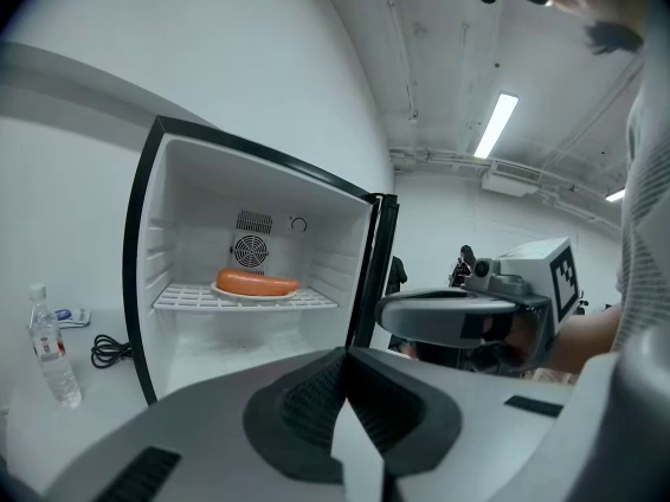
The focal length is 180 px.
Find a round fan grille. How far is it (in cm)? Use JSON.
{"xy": [251, 250], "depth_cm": 42.2}
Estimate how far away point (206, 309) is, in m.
0.242
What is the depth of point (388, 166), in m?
2.981
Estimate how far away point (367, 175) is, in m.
2.153
